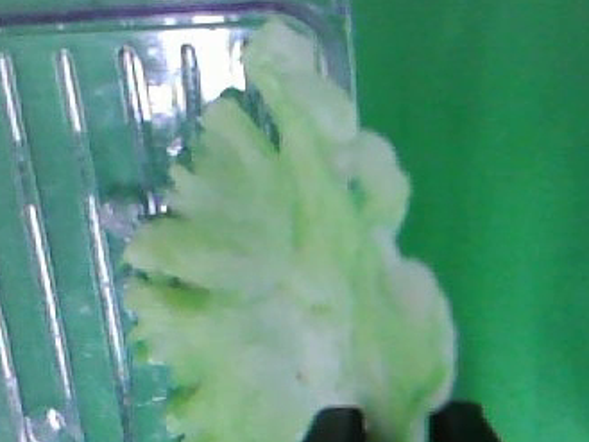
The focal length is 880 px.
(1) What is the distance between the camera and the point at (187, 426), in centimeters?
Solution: Around 18.4cm.
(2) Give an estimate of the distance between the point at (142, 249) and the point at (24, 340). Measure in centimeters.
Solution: 3.2cm or so.
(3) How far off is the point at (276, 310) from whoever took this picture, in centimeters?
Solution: 16.3cm or so.
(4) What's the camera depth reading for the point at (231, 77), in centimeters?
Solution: The depth is 16.7cm.
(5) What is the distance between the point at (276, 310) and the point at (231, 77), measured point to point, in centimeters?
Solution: Approximately 4.4cm.
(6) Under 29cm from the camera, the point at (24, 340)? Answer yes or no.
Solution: Yes.
